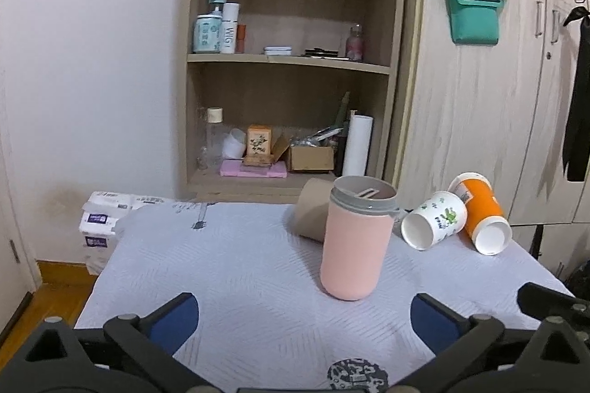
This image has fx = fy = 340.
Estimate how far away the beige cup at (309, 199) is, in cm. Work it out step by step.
Actual size ≈ 7.5 cm
Opposite edges: (304, 237), (313, 178)
Size in the image = sqrt((313 - 304)^2 + (237 - 178)^2) = 60 px
Distance from the camera = focal length * actual size / size in the image = 340 * 7.5 / 60 = 42.5 cm
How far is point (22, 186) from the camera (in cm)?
105.0
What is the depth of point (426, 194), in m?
0.799
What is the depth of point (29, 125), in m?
0.957
